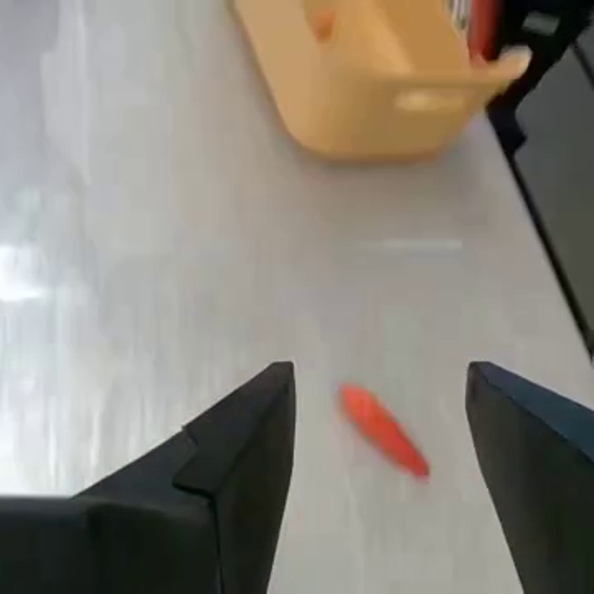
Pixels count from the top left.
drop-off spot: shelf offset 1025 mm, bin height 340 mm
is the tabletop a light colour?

yes, it's light grey

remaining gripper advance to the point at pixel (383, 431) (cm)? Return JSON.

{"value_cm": 11.5}

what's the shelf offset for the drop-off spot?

the shelf offset is 1025 mm.

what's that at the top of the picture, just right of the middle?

a tan plastic basket or bin

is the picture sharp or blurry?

pretty blurry

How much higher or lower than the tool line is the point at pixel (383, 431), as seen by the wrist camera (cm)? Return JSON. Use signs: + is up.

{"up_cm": -8.5}

